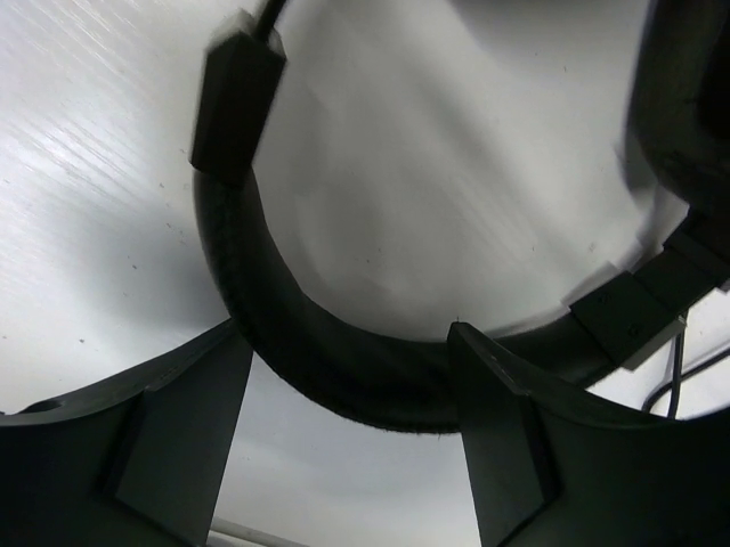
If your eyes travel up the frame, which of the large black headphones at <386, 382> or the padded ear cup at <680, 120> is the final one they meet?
the padded ear cup
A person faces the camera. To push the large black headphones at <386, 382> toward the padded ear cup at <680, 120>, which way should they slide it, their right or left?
left
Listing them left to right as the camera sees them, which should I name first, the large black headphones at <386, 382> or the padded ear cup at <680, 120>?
the large black headphones
